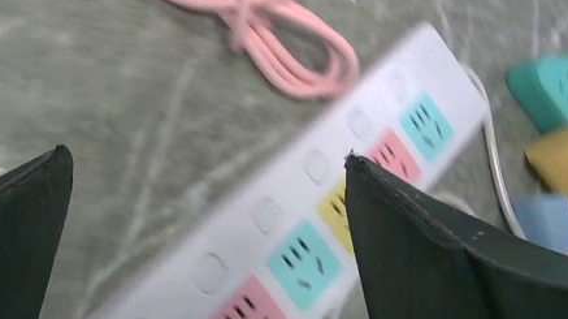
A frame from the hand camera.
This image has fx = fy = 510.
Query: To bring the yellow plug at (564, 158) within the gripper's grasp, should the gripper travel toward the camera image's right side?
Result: yes
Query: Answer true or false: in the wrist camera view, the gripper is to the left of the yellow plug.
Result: true
